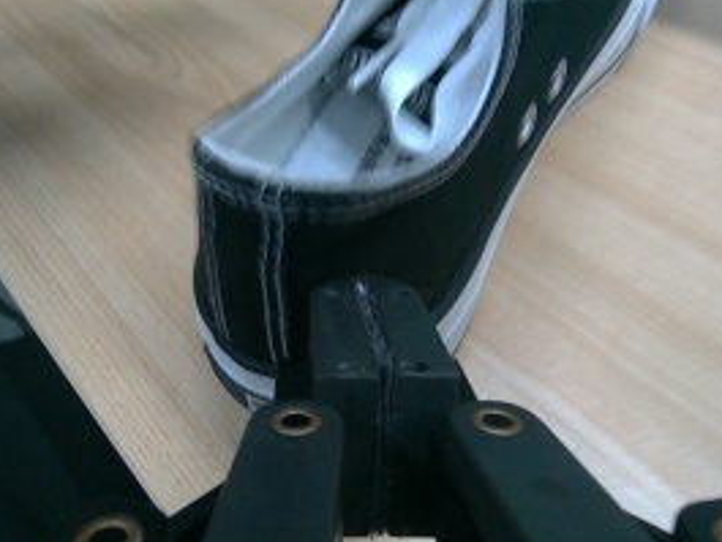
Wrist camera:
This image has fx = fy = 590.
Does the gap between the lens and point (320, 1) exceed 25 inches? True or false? False
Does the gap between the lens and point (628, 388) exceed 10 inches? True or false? False
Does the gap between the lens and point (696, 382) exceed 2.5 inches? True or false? True
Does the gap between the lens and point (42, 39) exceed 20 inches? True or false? False
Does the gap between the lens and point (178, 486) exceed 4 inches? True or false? True
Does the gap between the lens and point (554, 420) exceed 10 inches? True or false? False
